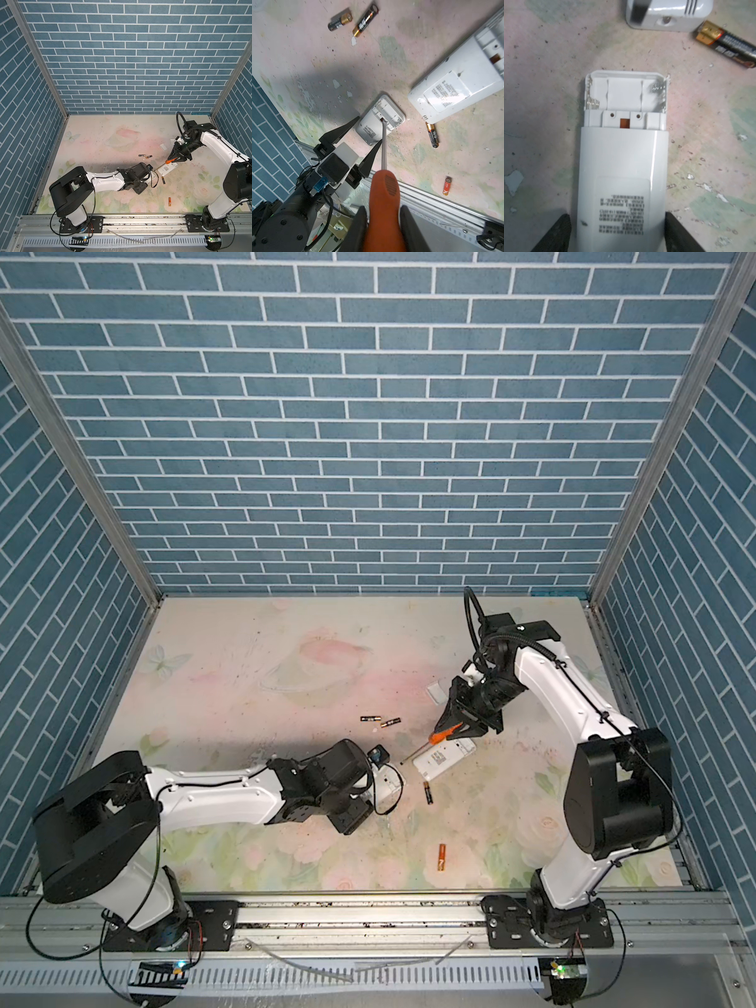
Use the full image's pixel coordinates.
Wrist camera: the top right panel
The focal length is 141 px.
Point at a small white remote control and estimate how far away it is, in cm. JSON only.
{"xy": [621, 163], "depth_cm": 8.6}
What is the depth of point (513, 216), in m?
0.102
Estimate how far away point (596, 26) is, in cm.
10.3
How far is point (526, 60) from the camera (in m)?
0.104
